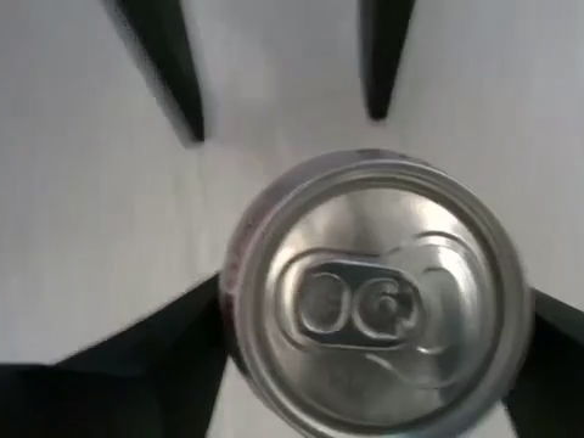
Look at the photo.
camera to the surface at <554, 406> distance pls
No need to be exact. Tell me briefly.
The z-distance from the camera to the surface at <554, 406> is 7 centimeters.

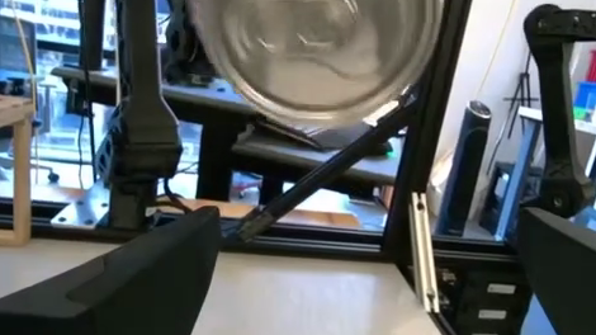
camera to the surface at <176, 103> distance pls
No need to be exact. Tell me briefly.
The z-distance from the camera to the surface at <176, 103> is 80 centimeters.

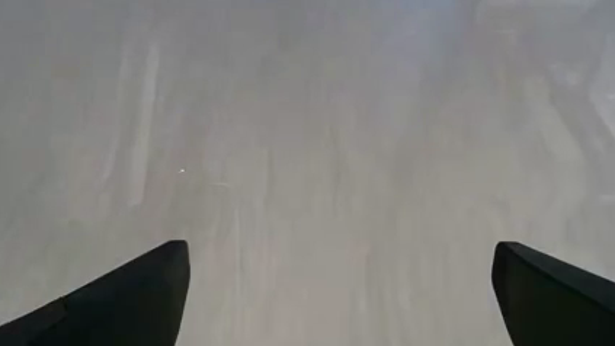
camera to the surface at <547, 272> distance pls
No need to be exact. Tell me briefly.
The z-distance from the camera to the surface at <547, 272> is 9 centimeters.

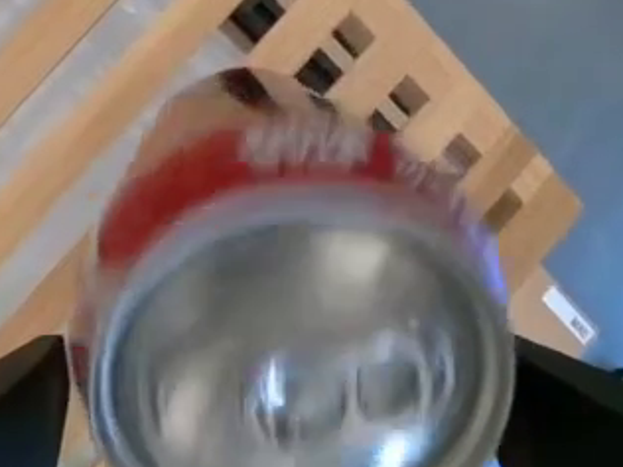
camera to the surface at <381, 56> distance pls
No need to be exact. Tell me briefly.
The z-distance from the camera to the surface at <381, 56> is 22 centimeters.

